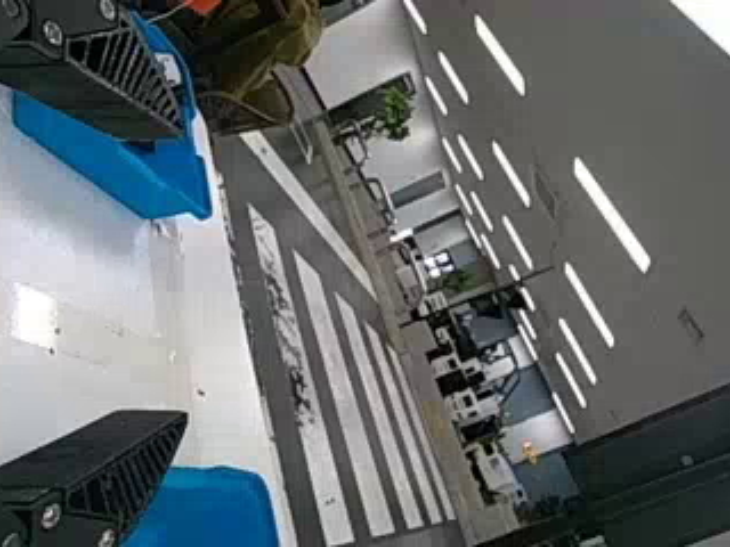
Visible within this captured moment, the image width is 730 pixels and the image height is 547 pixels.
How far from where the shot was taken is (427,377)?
7547mm

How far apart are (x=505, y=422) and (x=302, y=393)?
8.143 m

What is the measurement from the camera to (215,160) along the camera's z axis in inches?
129.28

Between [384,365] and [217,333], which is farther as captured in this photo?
[384,365]

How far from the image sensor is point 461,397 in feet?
31.141

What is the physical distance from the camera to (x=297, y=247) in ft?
14.183

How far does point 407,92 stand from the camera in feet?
26.815

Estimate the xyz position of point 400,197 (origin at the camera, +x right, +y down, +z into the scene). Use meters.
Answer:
(0.603, -1.309, 8.482)

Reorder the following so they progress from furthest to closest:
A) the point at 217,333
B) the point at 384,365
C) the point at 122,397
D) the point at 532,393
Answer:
the point at 532,393, the point at 384,365, the point at 217,333, the point at 122,397

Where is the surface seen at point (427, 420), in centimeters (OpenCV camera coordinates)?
(88.5, 208.0, 700.0)

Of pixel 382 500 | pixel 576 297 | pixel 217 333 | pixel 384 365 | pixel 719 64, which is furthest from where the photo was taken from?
pixel 576 297

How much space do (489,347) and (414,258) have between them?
2904 mm

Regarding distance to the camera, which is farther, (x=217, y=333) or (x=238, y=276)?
(x=238, y=276)

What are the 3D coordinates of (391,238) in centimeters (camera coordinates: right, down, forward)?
(44.2, -59.9, 838.3)

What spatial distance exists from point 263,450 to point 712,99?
3063mm

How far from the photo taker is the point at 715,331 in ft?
11.942

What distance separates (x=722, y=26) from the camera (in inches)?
89.59

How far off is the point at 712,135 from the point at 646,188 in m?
1.000

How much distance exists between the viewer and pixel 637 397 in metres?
6.083

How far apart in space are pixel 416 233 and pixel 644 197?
489.8 centimetres

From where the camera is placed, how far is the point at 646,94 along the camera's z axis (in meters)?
3.214

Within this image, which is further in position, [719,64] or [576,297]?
[576,297]

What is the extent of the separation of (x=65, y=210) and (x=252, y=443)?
341 mm
